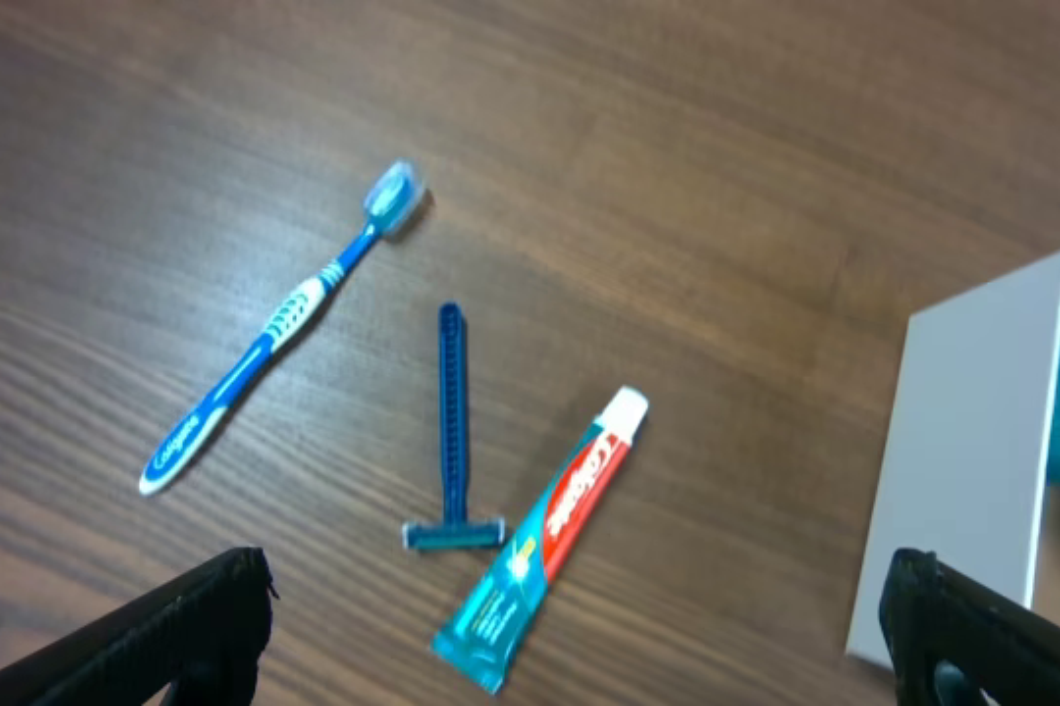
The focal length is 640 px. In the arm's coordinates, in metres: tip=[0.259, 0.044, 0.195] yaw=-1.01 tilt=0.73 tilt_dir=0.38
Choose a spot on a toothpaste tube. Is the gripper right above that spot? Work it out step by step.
Toothpaste tube: pixel (546, 540)
Going straight down, the gripper lands at: (504, 542)
Error right in the image ≈ 0.018 m
Error up in the image ≈ 0.000 m
Image right, in the arm's axes = (cos(yaw), sin(yaw)) = (cos(-1.01), sin(-1.01)) = (0.532, -0.847)
Image up, in the arm's axes = (-sin(yaw), cos(yaw)) = (0.847, 0.532)
Move = error right * image right + error up * image up = 0.018 * (0.532, -0.847) + 0.000 * (0.847, 0.532) = (0.010, -0.015) m
New position = tip + move = (0.259, 0.044) + (0.010, -0.015) = (0.269, 0.029) m
Length of the move = sqrt(0.010^2 + (-0.015)^2) = 0.018 m
Lined up (within 0.02 m)? 0.018 < 0.02, so yes
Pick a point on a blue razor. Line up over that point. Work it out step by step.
Blue razor: pixel (454, 432)
Going straight down, the gripper lands at: (504, 542)
Error right in the image ≈ -0.025 m
Error up in the image ≈ 0.049 m
Image right, in the arm's axes = (cos(yaw), sin(yaw)) = (cos(-1.01), sin(-1.01)) = (0.532, -0.847)
Image up, in the arm's axes = (-sin(yaw), cos(yaw)) = (0.847, 0.532)
Move = error right * image right + error up * image up = -0.025 * (0.532, -0.847) + 0.049 * (0.847, 0.532) = (0.028, 0.047) m
New position = tip + move = (0.259, 0.044) + (0.028, 0.047) = (0.287, 0.091) m
Length of the move = sqrt(0.028^2 + 0.047^2) = 0.055 m
Lined up already (within 0.02 m)? 0.055 >= 0.02, so no
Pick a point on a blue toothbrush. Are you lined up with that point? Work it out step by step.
Blue toothbrush: pixel (287, 322)
Going straight down, the gripper lands at: (504, 542)
Error right in the image ≈ -0.103 m
Error up in the image ≈ 0.095 m
Image right, in the arm's axes = (cos(yaw), sin(yaw)) = (cos(-1.01), sin(-1.01)) = (0.532, -0.847)
Image up, in the arm's axes = (-sin(yaw), cos(yaw)) = (0.847, 0.532)
Move = error right * image right + error up * image up = -0.103 * (0.532, -0.847) + 0.095 * (0.847, 0.532) = (0.026, 0.138) m
New position = tip + move = (0.259, 0.044) + (0.026, 0.138) = (0.285, 0.182) m
Length of the move = sqrt(0.026^2 + 0.138^2) = 0.140 m
Lined up (within 0.02 m)? 0.140 >= 0.02, so no
